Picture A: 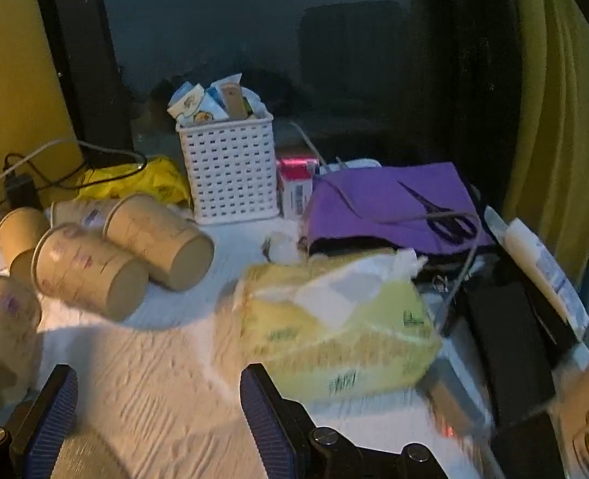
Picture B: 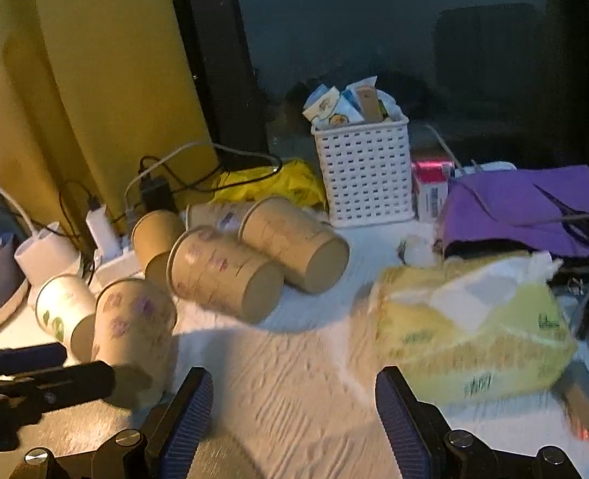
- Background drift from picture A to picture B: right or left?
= right
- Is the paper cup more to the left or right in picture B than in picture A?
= right
